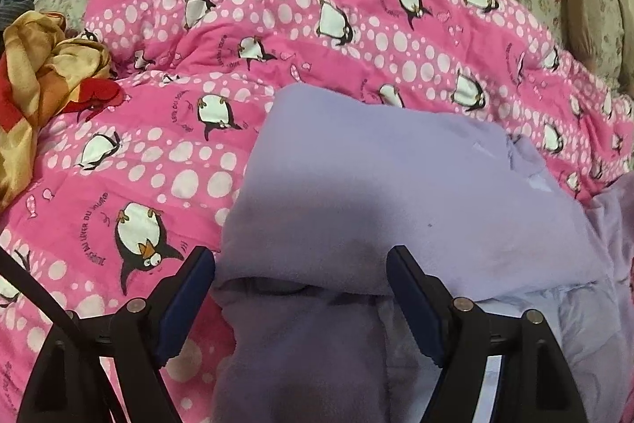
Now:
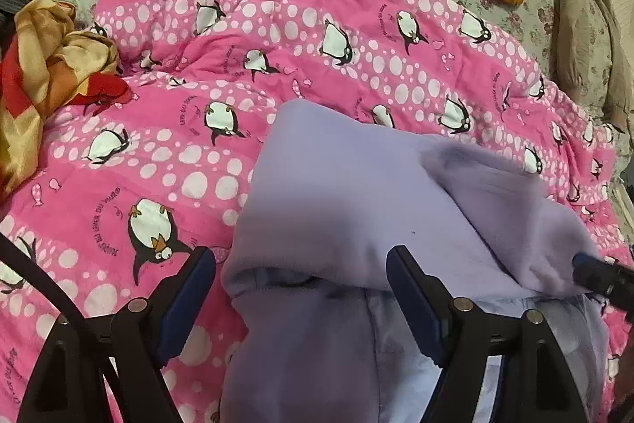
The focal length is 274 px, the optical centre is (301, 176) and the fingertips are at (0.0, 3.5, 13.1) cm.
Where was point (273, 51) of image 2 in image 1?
[268, 37]
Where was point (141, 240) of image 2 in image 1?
[128, 247]
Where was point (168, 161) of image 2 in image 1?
[157, 161]
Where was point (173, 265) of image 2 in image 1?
[163, 271]
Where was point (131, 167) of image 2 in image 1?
[120, 170]
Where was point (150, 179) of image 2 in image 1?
[138, 181]
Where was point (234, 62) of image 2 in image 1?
[229, 53]
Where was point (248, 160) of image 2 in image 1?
[242, 152]
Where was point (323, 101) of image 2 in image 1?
[325, 84]
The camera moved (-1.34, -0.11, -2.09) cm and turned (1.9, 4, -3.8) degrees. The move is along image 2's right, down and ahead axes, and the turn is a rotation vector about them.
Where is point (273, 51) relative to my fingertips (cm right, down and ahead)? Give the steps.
Same point in image 1: (268, 37)
Lens distortion: large, but it has little effect on this depth
With the camera's turn undone = (268, 37) rotated by (-1.9, -4, 3.8) degrees = (258, 44)
Shift in x = 258 - 273 = -15 px
Pixels from centre = 258 - 301 = -43 px
Depth = (focal length * move right - pixels from centre * move ahead) / shift = (274 * (-1.34) - (-43) * (-2.09)) / (-15) = (-367.16 - 89.87) / (-15) = -457.03 / (-15) = 30.5 cm
Right of the camera: about -3.4 cm
Down from the camera: about -15.1 cm
From the fingertips = (right, down, depth) - fingertips = (-3.4, -15.1, 30.5) - (0.0, 3.5, 13.1) = (-3.4, -18.6, 17.4) cm
Between the fingers? no
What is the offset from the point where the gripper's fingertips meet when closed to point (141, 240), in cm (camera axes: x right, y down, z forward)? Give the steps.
Same point in image 1: (128, 247)
Lens distortion: too large to triangulate
Depth by eye: about 14.5 cm
Right of the camera: about -9.9 cm
Down from the camera: about 3.9 cm
From the fingertips = (right, down, depth) - fingertips = (-9.9, 3.9, 14.5) - (0.0, 3.5, 13.1) = (-9.9, 0.4, 1.4) cm
Between the fingers? no
